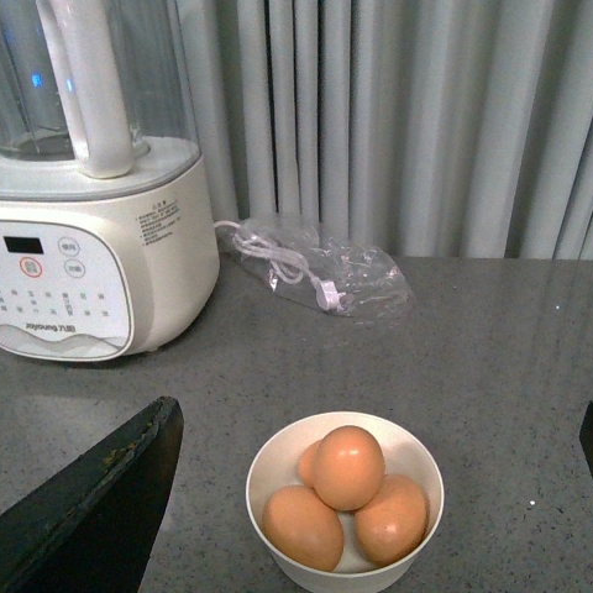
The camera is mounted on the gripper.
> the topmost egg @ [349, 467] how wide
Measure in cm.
about 4.0 centimeters
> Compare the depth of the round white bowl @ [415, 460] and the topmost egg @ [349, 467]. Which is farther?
the round white bowl
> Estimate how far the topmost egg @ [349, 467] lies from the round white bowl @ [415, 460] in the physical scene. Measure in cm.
about 6.6 centimeters
